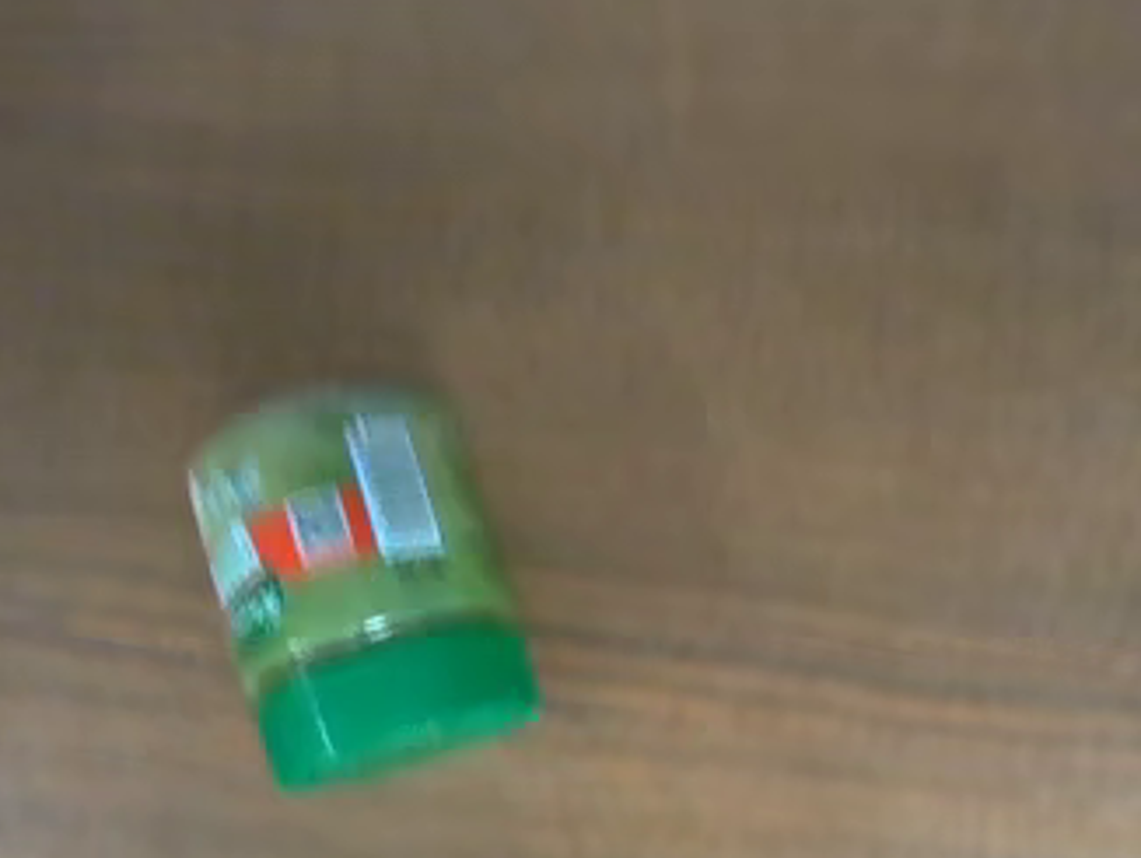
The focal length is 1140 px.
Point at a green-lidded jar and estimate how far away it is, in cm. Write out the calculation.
Position in the image: (344, 537)
Endpoints: (296, 397), (417, 759)
Size in pixels = sqrt((417 - 296)^2 + (759 - 397)^2) = 382 px
Actual size: about 8.8 cm
Distance = focal length * actual size / size in pixels = 1140 * 8.8 / 382 = 26.3 cm
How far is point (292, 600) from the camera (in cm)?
25.1
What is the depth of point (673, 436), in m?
0.322
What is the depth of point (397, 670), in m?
0.252
